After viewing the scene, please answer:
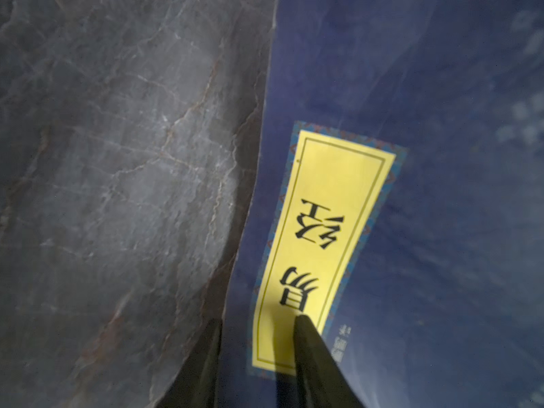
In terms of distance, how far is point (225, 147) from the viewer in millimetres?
103

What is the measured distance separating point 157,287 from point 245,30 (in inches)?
4.54

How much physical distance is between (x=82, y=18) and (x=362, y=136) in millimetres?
123

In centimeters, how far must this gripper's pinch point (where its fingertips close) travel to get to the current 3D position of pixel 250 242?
3.5

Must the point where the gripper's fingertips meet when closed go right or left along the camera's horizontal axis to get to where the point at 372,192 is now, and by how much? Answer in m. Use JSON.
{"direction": "right", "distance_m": 0.047}

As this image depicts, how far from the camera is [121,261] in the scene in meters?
0.093

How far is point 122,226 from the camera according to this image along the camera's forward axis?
0.092m

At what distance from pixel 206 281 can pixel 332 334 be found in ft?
0.192

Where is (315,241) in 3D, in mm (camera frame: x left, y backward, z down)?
(-17, -97, 14)

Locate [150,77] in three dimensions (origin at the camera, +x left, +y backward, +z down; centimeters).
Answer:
(5.3, -9.4, -5.1)

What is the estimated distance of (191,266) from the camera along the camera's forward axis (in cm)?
10.0

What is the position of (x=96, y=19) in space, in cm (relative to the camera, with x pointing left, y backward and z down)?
(7.3, -8.8, -7.2)

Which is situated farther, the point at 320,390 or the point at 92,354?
the point at 92,354

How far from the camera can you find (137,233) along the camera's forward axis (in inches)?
3.70

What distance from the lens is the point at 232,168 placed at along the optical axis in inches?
4.10

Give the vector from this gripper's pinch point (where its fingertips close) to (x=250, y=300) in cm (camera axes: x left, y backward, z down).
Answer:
(0.1, -0.4, -1.1)

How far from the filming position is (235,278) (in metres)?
0.103

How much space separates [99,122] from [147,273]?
0.063 meters

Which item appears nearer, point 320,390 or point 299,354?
point 320,390

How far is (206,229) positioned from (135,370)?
6.3 cm

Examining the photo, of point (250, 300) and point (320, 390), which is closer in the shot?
point (320, 390)

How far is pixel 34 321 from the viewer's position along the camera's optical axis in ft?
0.276

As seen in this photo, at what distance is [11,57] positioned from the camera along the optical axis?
81mm

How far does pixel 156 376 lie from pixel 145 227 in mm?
61
